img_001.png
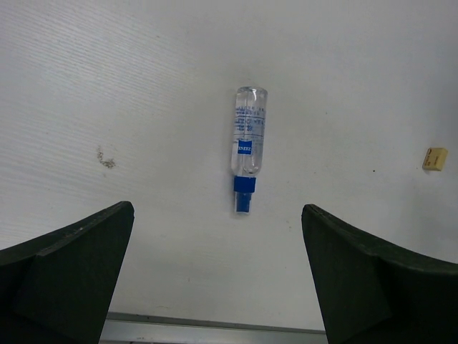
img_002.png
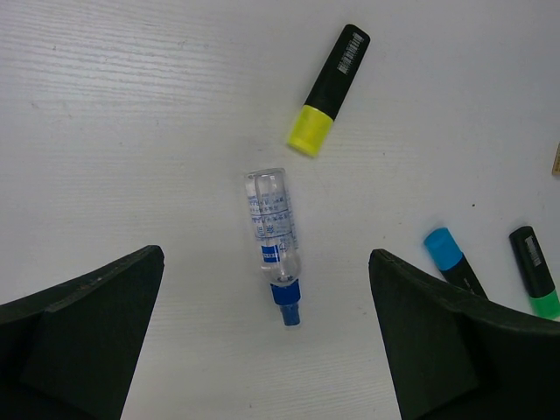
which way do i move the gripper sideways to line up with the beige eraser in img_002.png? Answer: Right.
